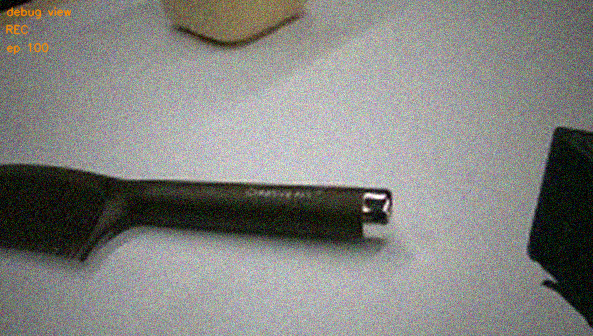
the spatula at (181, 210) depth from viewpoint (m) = 0.226
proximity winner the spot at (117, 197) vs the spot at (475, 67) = spot at (117, 197)
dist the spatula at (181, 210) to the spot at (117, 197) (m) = 0.029
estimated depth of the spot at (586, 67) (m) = 0.323
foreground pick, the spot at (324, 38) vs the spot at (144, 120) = spot at (144, 120)
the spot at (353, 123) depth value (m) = 0.291
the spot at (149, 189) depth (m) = 0.232
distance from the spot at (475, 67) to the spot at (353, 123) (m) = 0.086
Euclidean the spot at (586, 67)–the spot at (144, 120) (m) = 0.235
